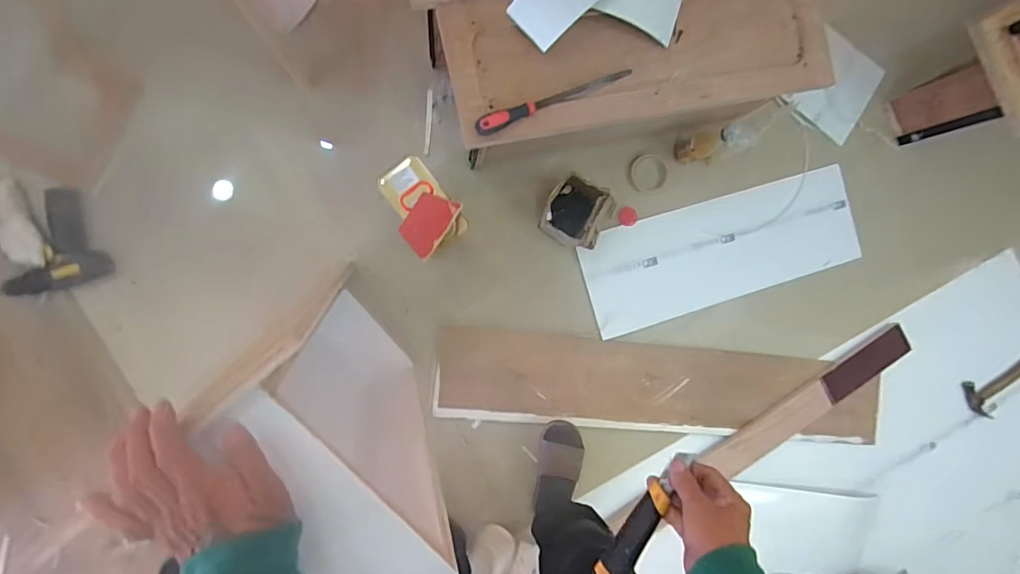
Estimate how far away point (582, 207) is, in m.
1.012
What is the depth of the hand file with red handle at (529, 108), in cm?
82.5
